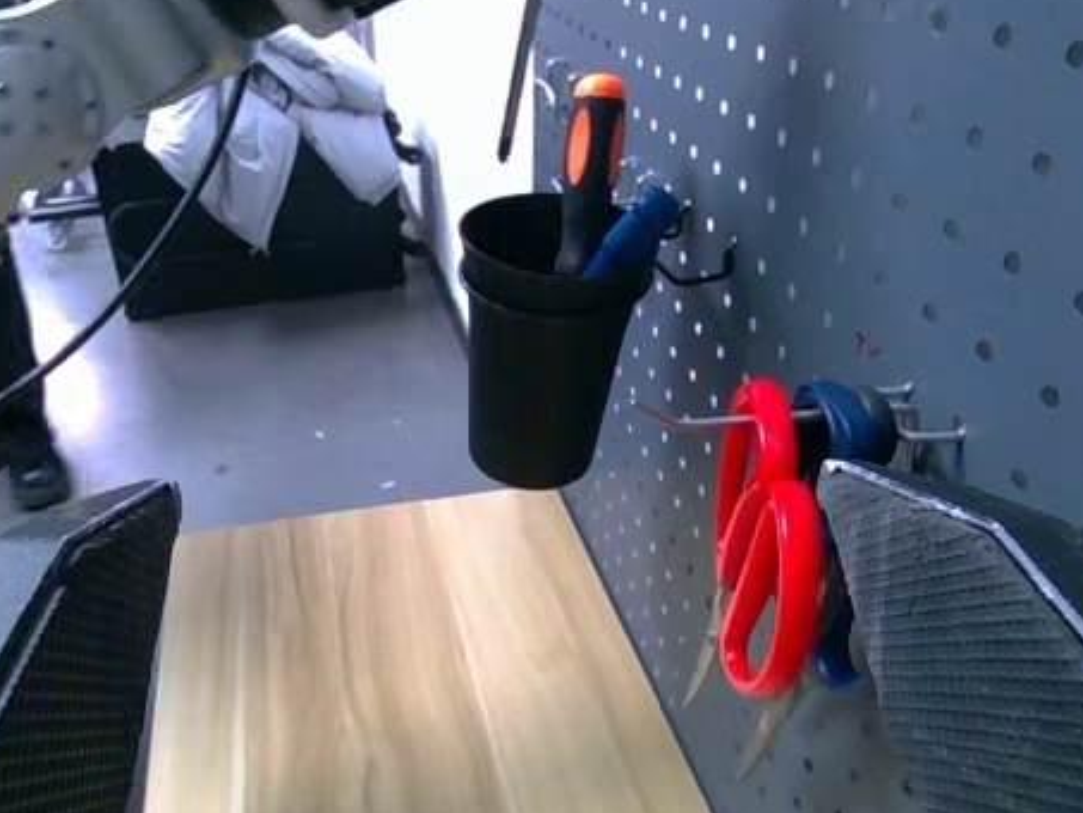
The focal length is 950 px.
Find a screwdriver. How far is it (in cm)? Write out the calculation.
Location: (598, 132)
Edge pixels: (577, 274), (606, 75)
Span in pixels = sqrt((606 - 577)^2 + (274 - 75)^2) = 201 px
Physical span: about 7.7 cm
Depth = focal length * physical span / span in pixels = 950 * 7.7 / 201 = 36.4 cm
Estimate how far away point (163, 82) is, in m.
0.31
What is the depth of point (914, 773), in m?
0.09
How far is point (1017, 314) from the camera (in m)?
0.23
